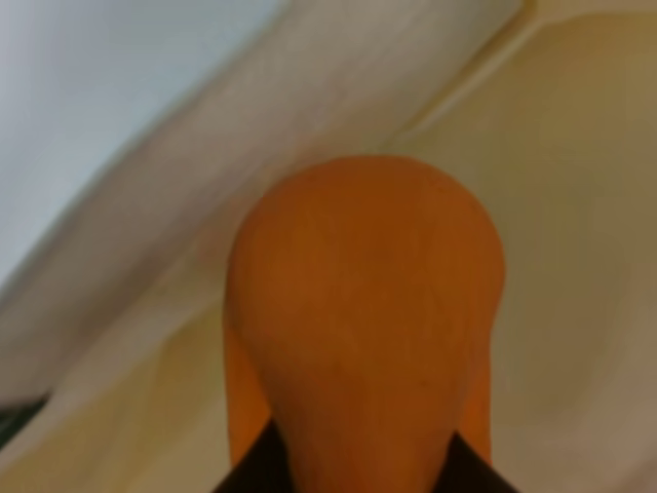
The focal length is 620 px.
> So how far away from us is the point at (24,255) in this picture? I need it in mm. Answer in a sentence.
The photo places the point at (24,255) at a depth of 147 millimetres.
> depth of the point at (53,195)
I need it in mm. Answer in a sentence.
The point at (53,195) appears at a camera distance of 146 millimetres.
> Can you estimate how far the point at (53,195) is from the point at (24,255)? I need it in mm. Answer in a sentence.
The distance from the point at (24,255) to the point at (53,195) is 16 millimetres.
